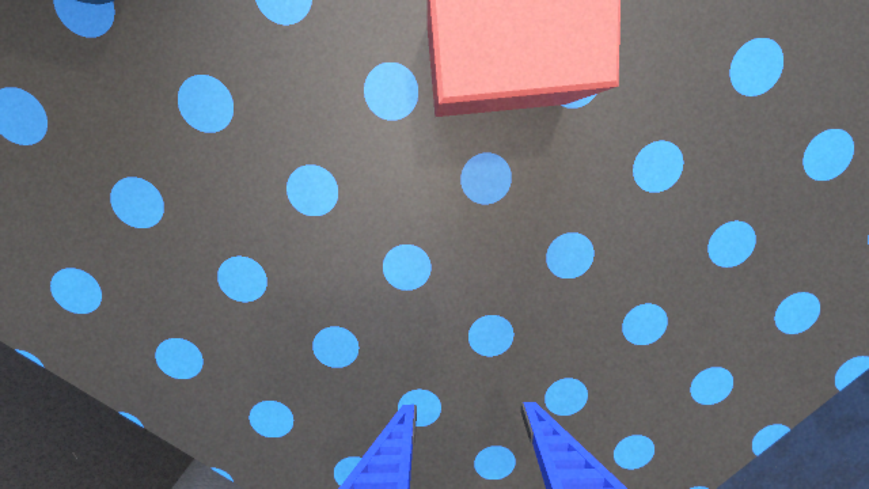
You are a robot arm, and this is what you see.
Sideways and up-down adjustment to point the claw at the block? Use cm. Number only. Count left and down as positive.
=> (-1.0, -11.8)
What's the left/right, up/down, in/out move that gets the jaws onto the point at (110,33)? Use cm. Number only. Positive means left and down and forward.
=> (12.8, -13.1, 3.6)
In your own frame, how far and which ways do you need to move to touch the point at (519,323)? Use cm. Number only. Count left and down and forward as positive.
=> (-2.5, -1.7, 3.2)
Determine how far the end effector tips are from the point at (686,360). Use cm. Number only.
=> 10.9
